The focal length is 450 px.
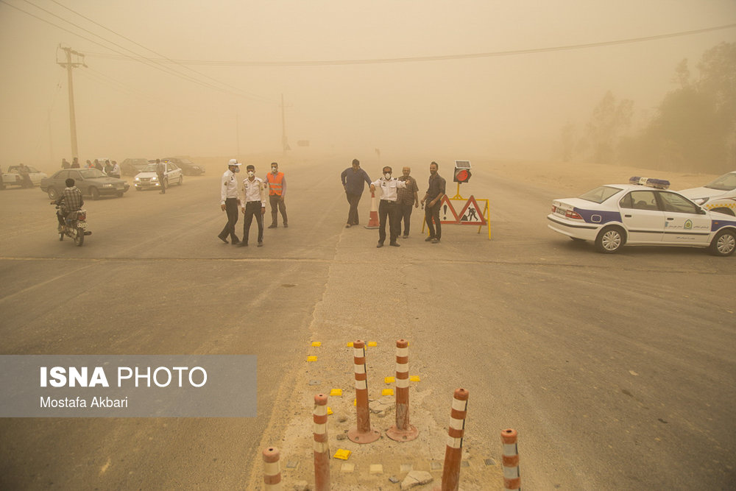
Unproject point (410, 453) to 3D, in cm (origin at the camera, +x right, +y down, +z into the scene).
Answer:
(34, 165, 360)

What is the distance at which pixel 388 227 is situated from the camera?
13.7m

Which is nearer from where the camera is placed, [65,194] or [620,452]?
[620,452]

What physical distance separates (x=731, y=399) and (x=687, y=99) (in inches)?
2394

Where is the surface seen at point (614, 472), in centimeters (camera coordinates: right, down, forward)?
(187, 173, 345)

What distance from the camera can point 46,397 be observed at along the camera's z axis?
177 inches

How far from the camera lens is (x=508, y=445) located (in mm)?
2627

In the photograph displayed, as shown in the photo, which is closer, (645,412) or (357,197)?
(645,412)

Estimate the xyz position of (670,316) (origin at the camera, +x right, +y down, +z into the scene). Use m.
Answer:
(4.48, 1.06, 6.72)

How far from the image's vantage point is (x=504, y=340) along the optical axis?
578cm

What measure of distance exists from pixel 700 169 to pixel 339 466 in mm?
59570

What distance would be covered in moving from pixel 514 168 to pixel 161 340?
1811 inches

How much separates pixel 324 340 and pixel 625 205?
8.29 metres

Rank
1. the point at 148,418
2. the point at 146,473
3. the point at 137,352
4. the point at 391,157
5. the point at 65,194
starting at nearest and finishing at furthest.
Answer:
1. the point at 146,473
2. the point at 148,418
3. the point at 137,352
4. the point at 65,194
5. the point at 391,157

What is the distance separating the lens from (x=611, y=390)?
15.2ft

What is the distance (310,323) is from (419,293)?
2.14 meters

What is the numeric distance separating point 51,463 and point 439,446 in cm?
306

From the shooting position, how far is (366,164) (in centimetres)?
4700

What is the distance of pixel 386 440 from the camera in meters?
3.77

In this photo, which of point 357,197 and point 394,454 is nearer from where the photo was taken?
point 394,454

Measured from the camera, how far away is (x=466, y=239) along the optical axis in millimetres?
12258

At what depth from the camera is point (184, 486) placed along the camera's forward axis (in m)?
3.27

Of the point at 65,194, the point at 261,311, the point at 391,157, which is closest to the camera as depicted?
the point at 261,311
